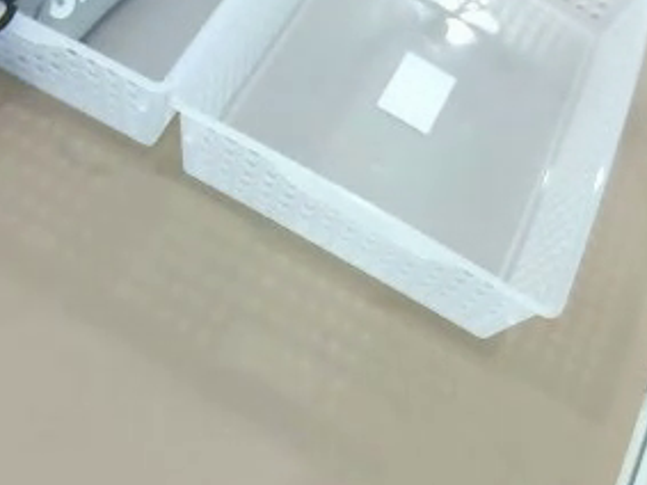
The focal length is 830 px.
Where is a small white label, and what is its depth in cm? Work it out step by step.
Location: (417, 90)
Endpoints: (391, 77), (443, 107)
Size in pixels = √((443 - 391)² + (107 - 77)²) = 60 px
Physical size ≈ 3.7 cm
Depth = focal length · physical size / size in pixels = 830 · 3.7 / 60 = 51.2 cm
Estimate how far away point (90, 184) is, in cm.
44.6
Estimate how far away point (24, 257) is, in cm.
42.9
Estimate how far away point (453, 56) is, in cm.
50.2
